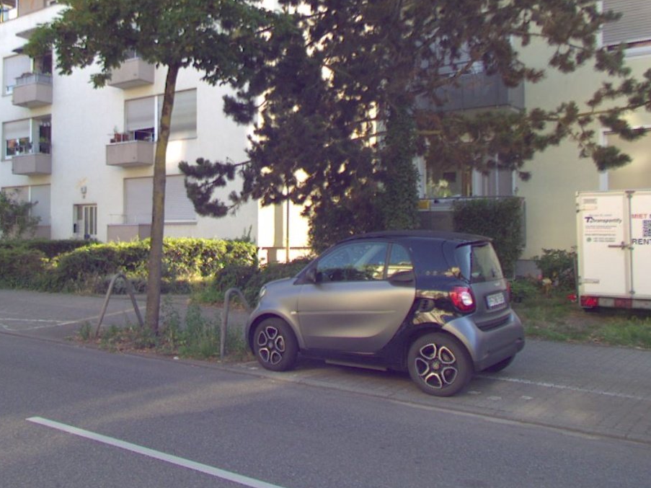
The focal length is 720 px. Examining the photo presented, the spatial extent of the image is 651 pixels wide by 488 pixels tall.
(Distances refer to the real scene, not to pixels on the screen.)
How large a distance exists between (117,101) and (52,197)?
198 inches

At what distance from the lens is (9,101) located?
29.1 metres

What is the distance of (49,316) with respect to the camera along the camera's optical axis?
1266 centimetres

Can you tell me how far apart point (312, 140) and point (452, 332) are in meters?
4.77

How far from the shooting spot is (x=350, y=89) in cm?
1266

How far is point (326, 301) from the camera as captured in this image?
25.4 ft

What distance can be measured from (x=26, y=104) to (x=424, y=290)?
80.1 feet

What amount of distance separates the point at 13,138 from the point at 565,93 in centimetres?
2198

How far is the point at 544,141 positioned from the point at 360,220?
5668mm

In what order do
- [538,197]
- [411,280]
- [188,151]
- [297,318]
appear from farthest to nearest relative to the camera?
[188,151]
[538,197]
[297,318]
[411,280]

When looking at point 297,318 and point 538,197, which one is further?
point 538,197

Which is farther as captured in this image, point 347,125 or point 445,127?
point 347,125

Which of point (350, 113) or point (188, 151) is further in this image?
point (188, 151)

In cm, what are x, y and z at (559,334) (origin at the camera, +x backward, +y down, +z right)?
(-1086, 120, 317)

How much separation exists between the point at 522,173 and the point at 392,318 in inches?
465

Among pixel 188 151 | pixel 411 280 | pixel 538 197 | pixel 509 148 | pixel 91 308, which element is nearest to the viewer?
pixel 411 280

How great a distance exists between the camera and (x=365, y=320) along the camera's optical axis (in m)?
7.54

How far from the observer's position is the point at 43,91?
27.2 m

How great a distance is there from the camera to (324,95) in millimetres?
12558

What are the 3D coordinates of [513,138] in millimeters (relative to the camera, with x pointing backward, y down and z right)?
(-12645, -1713, 3045)

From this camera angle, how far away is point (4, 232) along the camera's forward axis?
2879 centimetres

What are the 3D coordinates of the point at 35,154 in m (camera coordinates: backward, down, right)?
(-28.65, -3.64, -12.17)

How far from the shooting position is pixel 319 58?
1255cm
